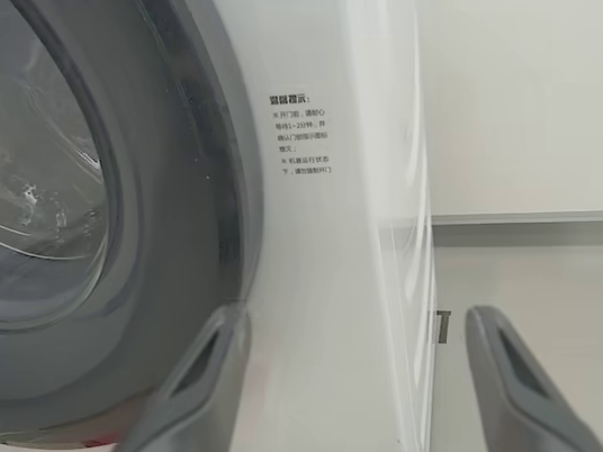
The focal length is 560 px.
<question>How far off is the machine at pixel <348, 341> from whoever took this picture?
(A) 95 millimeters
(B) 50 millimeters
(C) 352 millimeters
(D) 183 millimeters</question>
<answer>(C) 352 millimeters</answer>
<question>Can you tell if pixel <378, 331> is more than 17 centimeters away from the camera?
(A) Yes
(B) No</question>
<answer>(A) Yes</answer>
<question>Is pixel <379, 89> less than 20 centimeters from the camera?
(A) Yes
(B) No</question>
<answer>(B) No</answer>
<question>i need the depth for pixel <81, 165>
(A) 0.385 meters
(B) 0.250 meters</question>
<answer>(A) 0.385 meters</answer>
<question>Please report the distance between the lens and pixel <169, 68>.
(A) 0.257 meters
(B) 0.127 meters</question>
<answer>(A) 0.257 meters</answer>
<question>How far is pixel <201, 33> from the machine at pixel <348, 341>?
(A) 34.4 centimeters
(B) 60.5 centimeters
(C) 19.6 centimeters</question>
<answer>(C) 19.6 centimeters</answer>
